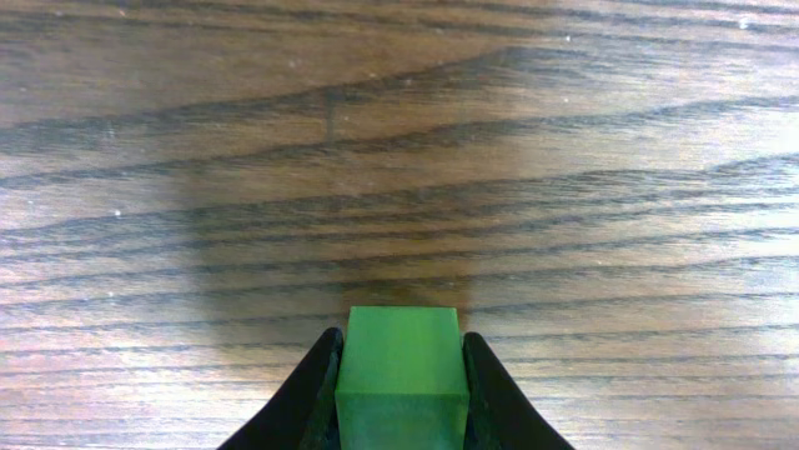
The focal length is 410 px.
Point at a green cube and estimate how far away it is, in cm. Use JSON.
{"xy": [401, 386], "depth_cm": 8.1}
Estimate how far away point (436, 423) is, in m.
0.083
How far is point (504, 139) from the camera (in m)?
0.081
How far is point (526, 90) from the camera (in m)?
0.077
